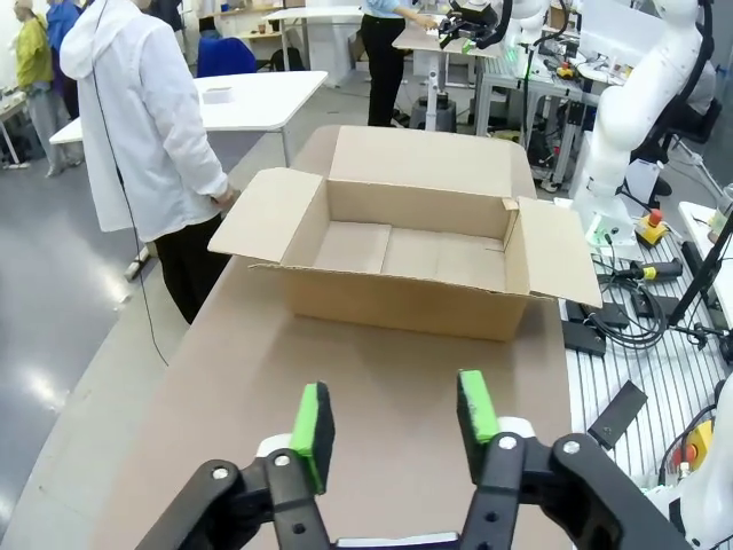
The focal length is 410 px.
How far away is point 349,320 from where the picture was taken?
63.4 centimetres

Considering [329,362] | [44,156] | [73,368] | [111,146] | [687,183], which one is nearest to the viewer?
[329,362]

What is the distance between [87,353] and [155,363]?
1.371 feet

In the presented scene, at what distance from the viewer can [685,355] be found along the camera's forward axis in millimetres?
729

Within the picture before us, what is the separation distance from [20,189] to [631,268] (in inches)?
176.91

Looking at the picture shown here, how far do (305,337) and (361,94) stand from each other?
362.1 centimetres

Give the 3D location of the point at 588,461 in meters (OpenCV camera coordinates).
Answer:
(0.053, 0.041, 0.086)

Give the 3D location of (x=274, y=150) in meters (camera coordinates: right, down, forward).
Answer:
(-0.683, -0.992, 2.733)

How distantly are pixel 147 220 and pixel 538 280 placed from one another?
98.4 centimetres

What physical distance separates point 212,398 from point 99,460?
1.20m

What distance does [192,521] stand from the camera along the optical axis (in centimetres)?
7.9

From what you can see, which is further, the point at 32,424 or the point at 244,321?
the point at 32,424

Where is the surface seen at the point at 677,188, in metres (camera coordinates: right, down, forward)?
(2.368, -0.805, 2.525)

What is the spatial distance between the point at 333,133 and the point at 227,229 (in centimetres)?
60.6

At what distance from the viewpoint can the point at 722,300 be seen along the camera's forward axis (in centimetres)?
75.9

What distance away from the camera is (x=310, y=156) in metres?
1.00

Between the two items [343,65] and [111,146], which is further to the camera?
[343,65]

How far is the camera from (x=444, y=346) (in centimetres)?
60.9

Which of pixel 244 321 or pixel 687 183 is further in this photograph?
pixel 687 183

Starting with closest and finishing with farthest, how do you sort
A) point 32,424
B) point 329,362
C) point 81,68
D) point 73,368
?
point 329,362, point 81,68, point 32,424, point 73,368

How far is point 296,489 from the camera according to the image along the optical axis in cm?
9.2

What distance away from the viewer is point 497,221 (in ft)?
2.48

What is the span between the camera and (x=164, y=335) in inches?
66.70
